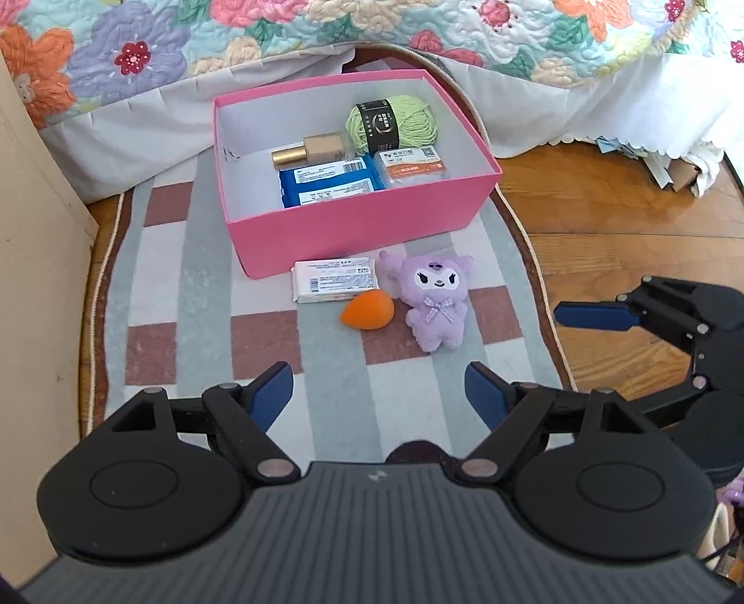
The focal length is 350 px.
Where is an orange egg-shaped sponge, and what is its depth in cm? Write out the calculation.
Pixel: (368, 311)
Edge pixels: (340, 317), (394, 304)
Span in pixels = sqrt((394 - 340)^2 + (317 - 304)^2) = 56 px
Physical span: about 5.7 cm
Distance = focal length * physical span / span in pixels = 350 * 5.7 / 56 = 35.6 cm
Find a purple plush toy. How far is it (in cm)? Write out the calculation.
Pixel: (435, 298)
Edge pixels: (419, 346), (424, 255)
Span in pixels = sqrt((424 - 419)^2 + (346 - 255)^2) = 91 px
Physical span: about 10.0 cm
Distance = focal length * physical span / span in pixels = 350 * 10.0 / 91 = 38.5 cm
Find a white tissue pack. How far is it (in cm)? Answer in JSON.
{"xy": [333, 279], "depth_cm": 36.2}
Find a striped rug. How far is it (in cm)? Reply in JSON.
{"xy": [209, 325], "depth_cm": 34.1}
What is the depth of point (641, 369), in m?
0.398
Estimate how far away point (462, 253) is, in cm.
42.9
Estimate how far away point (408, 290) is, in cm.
36.2
